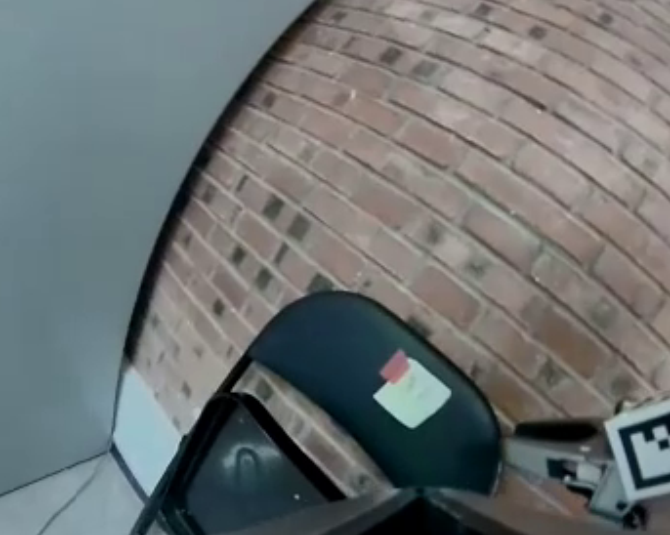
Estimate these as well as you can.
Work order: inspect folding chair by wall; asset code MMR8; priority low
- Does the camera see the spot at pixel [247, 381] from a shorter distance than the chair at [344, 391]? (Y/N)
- N
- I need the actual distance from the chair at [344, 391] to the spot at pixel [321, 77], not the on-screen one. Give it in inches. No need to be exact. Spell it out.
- twenty-three inches
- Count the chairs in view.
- One
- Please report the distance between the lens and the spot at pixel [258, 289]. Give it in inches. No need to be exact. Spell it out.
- twenty-two inches
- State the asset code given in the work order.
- MMR8
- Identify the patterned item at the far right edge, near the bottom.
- A black-and-white square marker
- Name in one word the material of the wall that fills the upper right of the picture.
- Brick
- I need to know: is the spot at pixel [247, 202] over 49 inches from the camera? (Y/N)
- N
